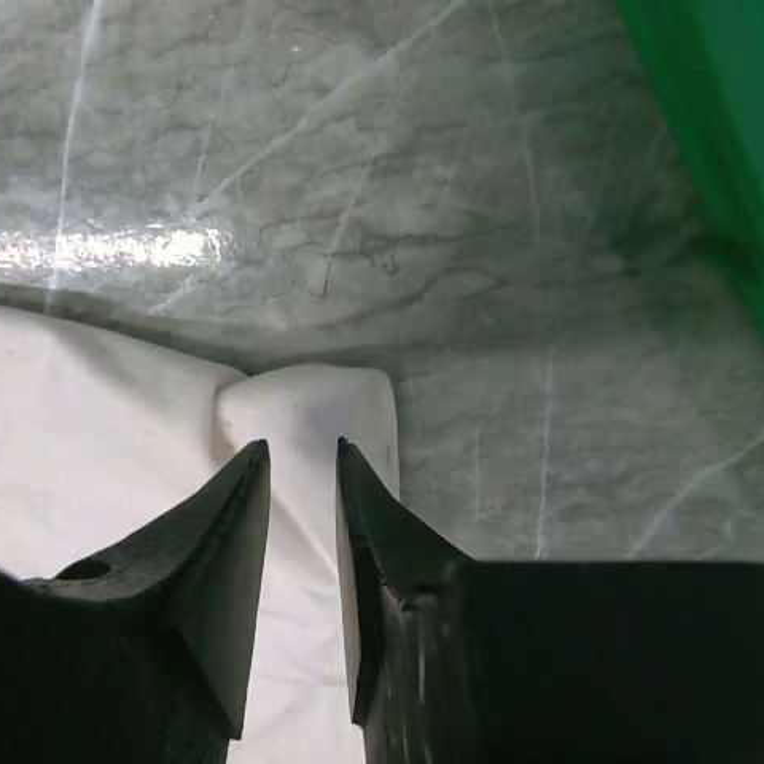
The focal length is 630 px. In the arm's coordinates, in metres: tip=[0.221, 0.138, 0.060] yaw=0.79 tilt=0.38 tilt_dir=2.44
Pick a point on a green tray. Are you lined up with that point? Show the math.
Green tray: at (732, 64)
Spot straight below the gripper: (309, 389)
Gap right in the picture ≈ 0.070 m
Gap up in the picture ≈ 0.085 m
Picture right, in the arm's axes = (cos(yaw), sin(yaw)) = (cos(0.79), sin(0.79)) = (0.704, 0.710)
Picture up, in the arm's axes = (-sin(yaw), cos(yaw)) = (-0.710, 0.704)
Move = gap right × picture right + gap up × picture up = 0.070 × (0.704, 0.710) + 0.085 × (-0.710, 0.704) = (-0.011, 0.110) m
Target = tip + move = (0.221, 0.138) + (-0.011, 0.110) = (0.210, 0.248) m
Distance to move = √((-0.011)² + 0.110²) = 0.111 m
Lined up (within 0.02 m)? 0.111 ≥ 0.02, so no
